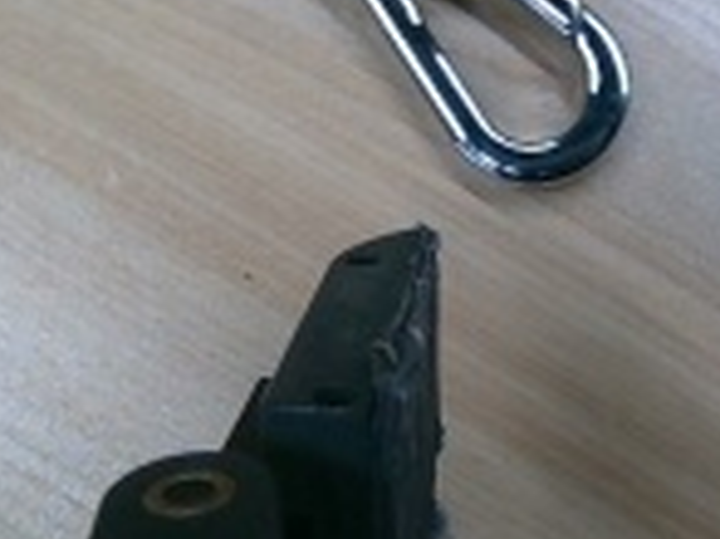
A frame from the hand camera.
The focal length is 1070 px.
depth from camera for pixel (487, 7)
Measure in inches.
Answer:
Roughly 5.3 in from the viewpoint.
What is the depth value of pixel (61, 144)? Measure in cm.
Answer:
I'd estimate 13.9 cm.
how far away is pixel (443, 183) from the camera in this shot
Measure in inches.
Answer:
Around 5.2 in.
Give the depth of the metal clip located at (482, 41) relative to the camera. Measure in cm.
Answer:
13.4 cm.
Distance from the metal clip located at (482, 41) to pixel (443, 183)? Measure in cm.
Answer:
Straight line: 1.9 cm.
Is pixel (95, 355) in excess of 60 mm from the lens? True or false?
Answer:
True.
